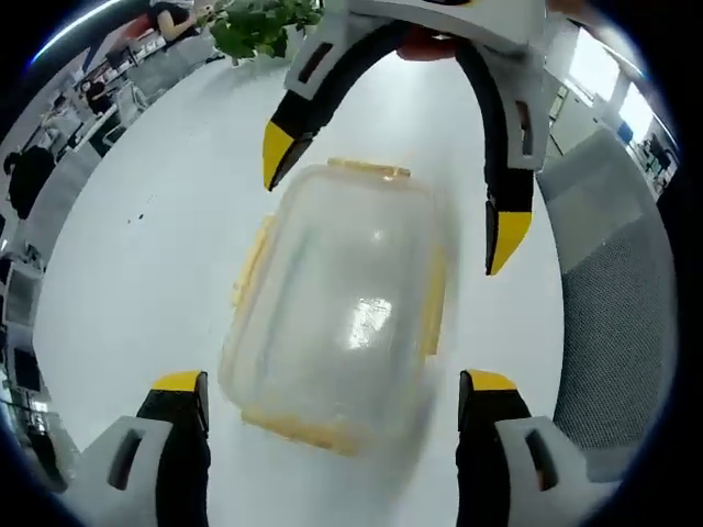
Q1. Depth of the box near <335, 318> from the viewer?
(A) 18.8 centimetres
(B) 10.2 centimetres
(C) 5.6 centimetres
A1. A

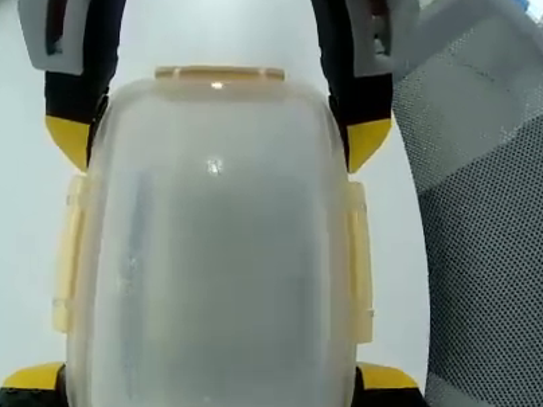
Q2. Depth of pixel <62, 104> from the viewer?
(A) 5.7 centimetres
(B) 9.0 centimetres
(C) 2.3 centimetres
(D) 3.6 centimetres
A2. B

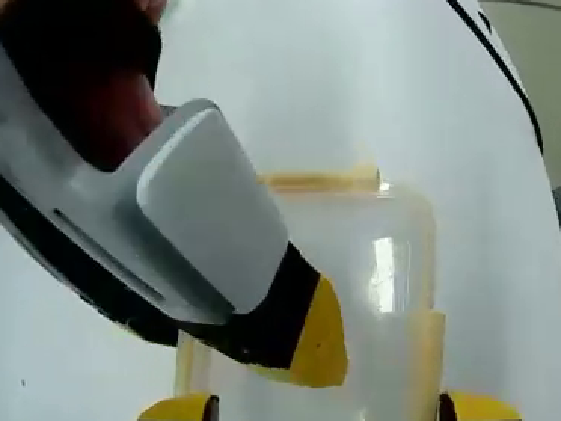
Q3. Depth of pixel <469, 145> from the viewer?
(A) 32.9 centimetres
(B) 7.6 centimetres
(C) 12.3 centimetres
(D) 20.1 centimetres
A3. D

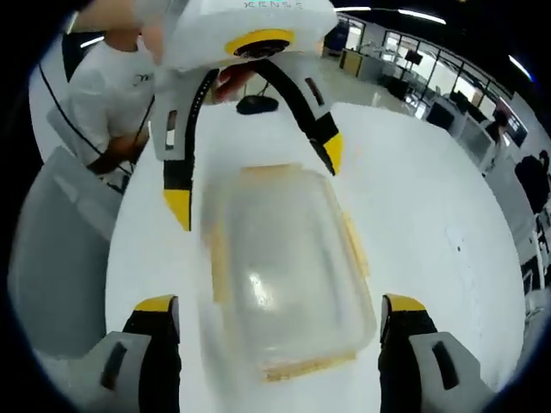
Q4. Depth of the table near <431, 198> from the viewer?
(A) 27.8 centimetres
(B) 18.7 centimetres
(C) 12.6 centimetres
A4. A

